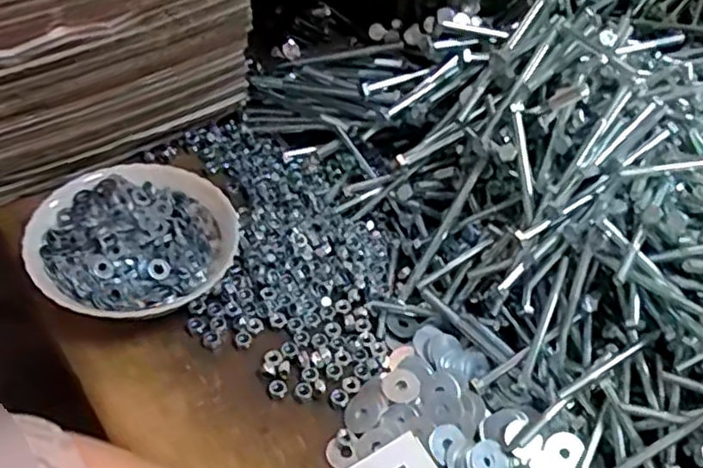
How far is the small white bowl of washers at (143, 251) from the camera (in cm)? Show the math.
Edges: (22, 241), (239, 241)
True size ≈ 16.4 cm
Size in the image = 239 − 22 = 217 px
Focal length ≈ 680 px
Depth = focal length × true size ÷ size in the image = 680 × 16.4 ÷ 217 = 51.4 cm
